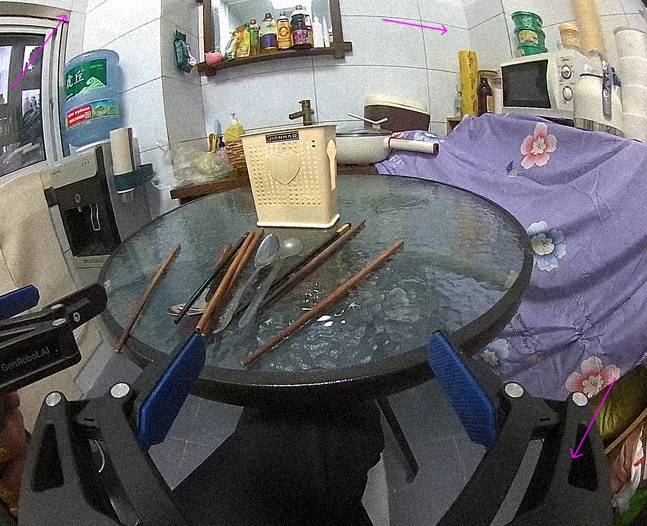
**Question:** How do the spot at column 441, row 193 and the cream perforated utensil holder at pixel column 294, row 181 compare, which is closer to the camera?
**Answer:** I'd say the cream perforated utensil holder at pixel column 294, row 181.

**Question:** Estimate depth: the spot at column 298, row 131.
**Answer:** It's roughly 14.1 inches from the lens.

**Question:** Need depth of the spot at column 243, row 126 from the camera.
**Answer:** That's 49.3 inches.

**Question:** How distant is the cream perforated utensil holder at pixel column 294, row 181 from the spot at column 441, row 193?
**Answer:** Approximately 14.5 inches.

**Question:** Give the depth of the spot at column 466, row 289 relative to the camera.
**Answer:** That's 9.9 inches.

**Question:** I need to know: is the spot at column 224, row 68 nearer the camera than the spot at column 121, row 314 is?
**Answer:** No.

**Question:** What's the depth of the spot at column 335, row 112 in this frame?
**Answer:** It's roughly 48.6 inches from the lens.

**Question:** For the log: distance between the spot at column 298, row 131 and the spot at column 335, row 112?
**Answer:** It comes to 41.2 inches.

